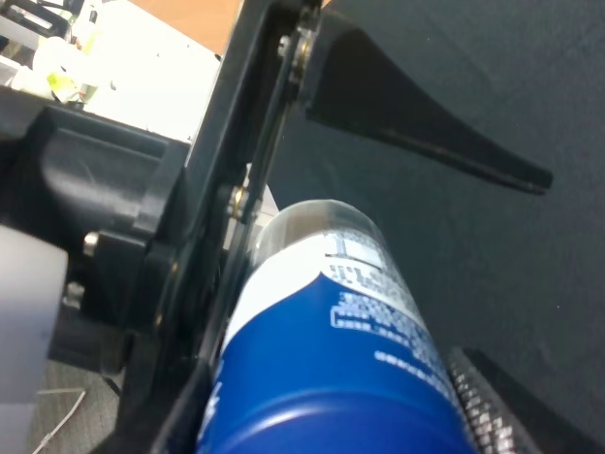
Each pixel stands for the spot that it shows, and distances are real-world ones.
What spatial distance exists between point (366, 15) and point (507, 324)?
1.079 ft

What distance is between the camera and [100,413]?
226.2 centimetres

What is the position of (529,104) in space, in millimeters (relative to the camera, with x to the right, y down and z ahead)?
(177, -95, 462)

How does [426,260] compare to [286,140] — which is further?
[286,140]

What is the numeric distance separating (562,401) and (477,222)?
0.467 feet

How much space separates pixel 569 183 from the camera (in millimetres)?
432

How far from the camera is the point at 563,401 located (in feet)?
1.324

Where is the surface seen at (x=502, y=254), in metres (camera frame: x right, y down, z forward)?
(0.152, 0.021, 0.449)

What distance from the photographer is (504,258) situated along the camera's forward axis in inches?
17.63

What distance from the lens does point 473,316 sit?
45.3cm

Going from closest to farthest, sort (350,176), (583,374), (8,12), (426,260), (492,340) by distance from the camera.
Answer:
1. (583,374)
2. (492,340)
3. (426,260)
4. (350,176)
5. (8,12)

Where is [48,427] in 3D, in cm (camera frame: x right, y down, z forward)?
(-103.1, 81.5, 243.5)

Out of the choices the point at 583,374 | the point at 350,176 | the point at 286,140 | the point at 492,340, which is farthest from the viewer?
the point at 286,140

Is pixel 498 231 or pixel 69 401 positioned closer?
pixel 498 231

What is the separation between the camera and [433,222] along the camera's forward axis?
48.8 centimetres

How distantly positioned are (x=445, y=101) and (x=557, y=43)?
0.313ft

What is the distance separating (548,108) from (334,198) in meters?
0.196

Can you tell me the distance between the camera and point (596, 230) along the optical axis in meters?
0.414

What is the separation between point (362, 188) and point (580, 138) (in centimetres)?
18.3

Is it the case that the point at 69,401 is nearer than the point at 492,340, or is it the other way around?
the point at 492,340

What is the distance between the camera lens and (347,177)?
55.0 cm

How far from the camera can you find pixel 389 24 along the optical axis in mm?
564

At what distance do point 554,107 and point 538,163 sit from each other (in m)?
0.045
